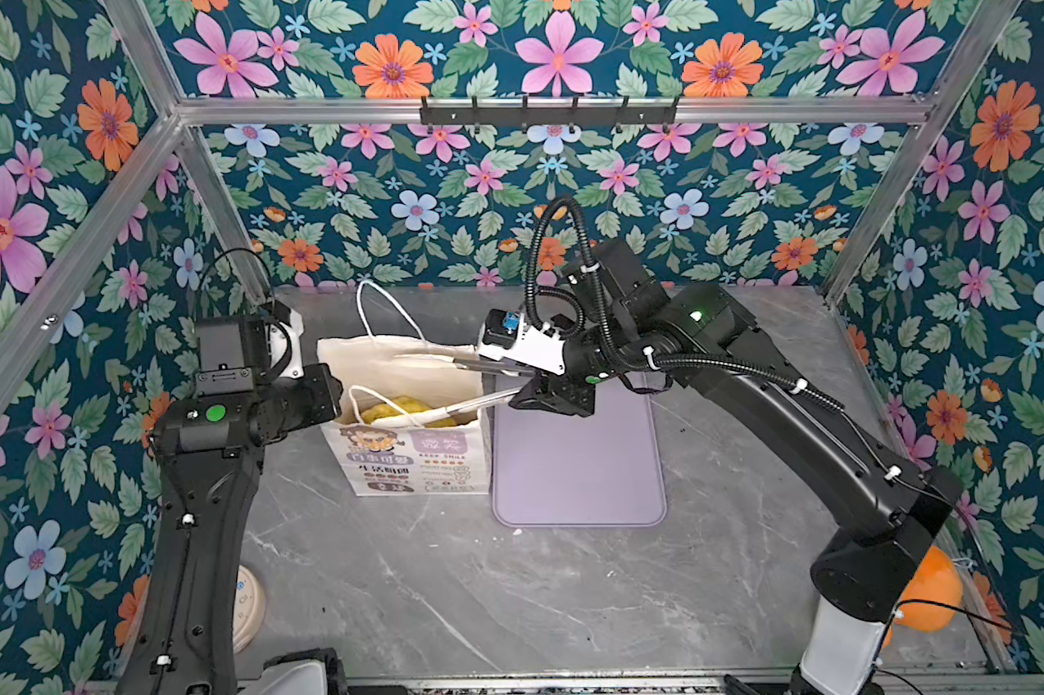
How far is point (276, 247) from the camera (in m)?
1.19
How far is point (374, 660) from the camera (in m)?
0.81
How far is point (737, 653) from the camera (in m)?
0.81
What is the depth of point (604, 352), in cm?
58.7
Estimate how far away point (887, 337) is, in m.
1.11
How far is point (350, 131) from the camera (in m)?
0.99
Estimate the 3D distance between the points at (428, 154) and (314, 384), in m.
0.53
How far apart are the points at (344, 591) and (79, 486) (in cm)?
37.7
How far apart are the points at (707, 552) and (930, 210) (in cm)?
67.1
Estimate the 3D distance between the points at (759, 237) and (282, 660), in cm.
104.0
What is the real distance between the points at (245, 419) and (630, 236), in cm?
85.0
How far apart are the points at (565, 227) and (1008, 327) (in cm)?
70.4
